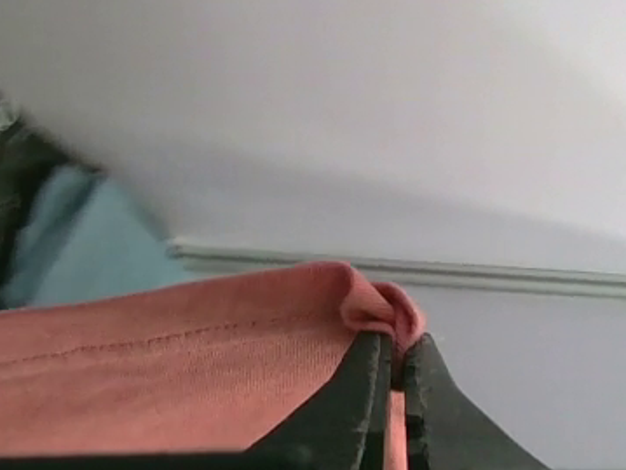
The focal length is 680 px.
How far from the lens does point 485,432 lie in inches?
3.21

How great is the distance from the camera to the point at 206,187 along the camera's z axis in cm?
84.1

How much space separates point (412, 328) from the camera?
133 mm

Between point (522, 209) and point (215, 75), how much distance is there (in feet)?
1.259

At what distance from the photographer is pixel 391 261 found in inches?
40.01

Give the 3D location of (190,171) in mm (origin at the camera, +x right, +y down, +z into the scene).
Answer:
(-136, -72, 799)

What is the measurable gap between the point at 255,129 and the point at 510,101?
0.251 m

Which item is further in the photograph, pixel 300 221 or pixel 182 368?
pixel 300 221

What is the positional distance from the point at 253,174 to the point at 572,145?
1.157 feet

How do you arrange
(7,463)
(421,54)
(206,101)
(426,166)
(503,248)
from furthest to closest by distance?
(503,248) > (426,166) > (206,101) > (421,54) > (7,463)

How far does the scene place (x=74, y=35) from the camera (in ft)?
1.865

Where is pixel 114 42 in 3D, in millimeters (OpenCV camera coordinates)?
(-156, -153, 569)

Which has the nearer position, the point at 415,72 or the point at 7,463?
the point at 7,463

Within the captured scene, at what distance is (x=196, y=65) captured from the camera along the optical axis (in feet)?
1.904

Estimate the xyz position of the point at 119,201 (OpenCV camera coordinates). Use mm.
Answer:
(-248, -44, 927)

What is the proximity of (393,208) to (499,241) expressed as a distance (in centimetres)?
16.7

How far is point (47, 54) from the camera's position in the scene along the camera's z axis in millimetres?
606

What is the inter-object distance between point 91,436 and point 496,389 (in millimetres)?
830

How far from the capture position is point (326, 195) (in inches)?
31.90

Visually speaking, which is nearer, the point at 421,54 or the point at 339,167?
the point at 421,54

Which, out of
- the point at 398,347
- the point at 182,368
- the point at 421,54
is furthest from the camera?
the point at 421,54

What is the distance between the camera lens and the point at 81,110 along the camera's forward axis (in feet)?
2.283

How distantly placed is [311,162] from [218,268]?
39.9cm
